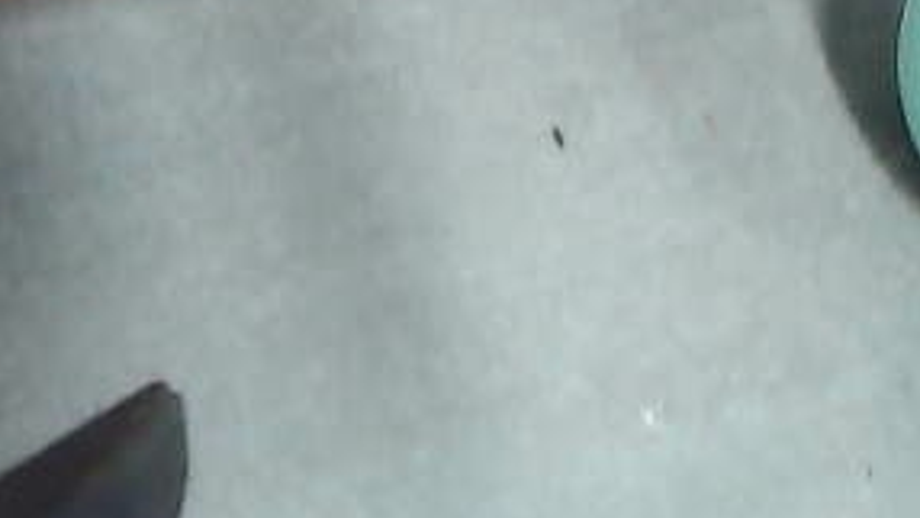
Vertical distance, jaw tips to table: 8.3 in
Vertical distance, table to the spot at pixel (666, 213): 0.0 in
